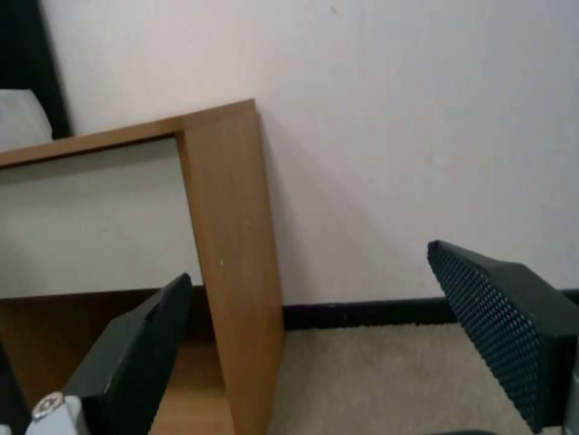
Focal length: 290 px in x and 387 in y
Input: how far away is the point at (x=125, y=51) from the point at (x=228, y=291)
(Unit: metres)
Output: 0.513 metres
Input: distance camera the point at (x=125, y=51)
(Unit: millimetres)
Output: 663 millimetres
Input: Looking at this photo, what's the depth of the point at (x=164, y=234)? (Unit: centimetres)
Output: 37.5 centimetres
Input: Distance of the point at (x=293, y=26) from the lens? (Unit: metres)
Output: 0.595 metres
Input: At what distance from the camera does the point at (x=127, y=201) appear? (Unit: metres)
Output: 0.365 metres
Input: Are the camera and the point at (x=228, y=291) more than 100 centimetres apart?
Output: no
